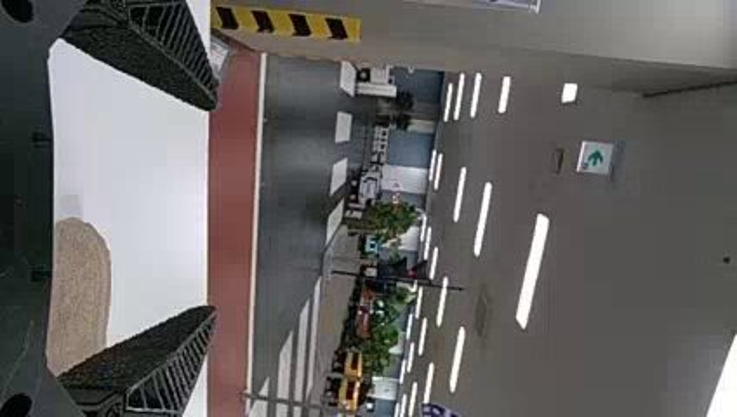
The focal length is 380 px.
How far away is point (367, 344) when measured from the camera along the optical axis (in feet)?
34.253

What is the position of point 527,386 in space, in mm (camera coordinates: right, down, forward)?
(1637, 1856, 3853)

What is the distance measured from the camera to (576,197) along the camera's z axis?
333.8 cm

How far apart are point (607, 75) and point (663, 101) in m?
0.580

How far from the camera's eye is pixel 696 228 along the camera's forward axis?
6.545ft

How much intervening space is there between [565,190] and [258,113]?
2.857m

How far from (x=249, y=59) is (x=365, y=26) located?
111.4cm

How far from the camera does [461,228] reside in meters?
8.154

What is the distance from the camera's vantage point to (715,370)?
1788 mm

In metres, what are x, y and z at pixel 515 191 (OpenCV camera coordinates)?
(1.965, -0.200, 5.038)

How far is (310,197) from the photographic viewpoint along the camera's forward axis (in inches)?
203.19

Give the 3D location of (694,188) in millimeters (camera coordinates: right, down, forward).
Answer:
(1780, -101, 2036)

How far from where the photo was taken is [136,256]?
0.368 meters

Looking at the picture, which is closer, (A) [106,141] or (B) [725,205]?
(A) [106,141]

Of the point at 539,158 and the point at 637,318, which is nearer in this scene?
the point at 637,318

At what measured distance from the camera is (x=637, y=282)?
7.879ft

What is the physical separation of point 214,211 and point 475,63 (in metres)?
1.866

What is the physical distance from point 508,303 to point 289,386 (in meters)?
3.086

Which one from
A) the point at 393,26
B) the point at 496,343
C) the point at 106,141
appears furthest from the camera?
the point at 496,343

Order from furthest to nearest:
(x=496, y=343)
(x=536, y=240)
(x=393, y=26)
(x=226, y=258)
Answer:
(x=496, y=343) > (x=536, y=240) > (x=226, y=258) > (x=393, y=26)

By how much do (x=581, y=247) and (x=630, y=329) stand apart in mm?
866

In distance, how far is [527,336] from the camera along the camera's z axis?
4.012 m

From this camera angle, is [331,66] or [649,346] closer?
[649,346]
